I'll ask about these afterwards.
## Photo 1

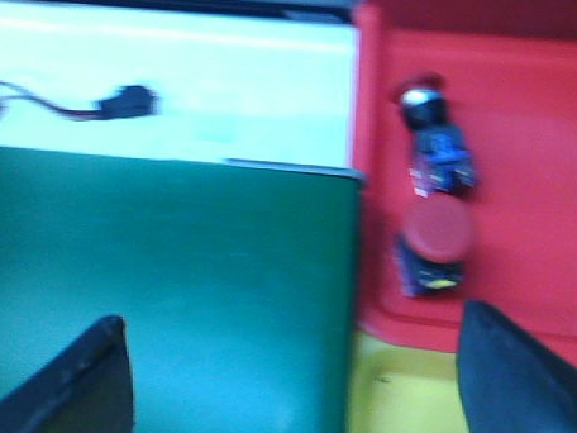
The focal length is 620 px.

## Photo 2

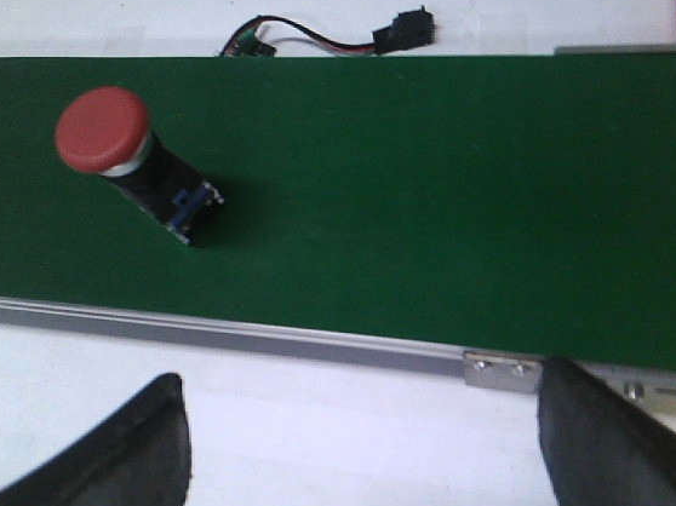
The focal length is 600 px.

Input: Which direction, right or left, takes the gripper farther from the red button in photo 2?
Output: right
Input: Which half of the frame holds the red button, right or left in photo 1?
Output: right
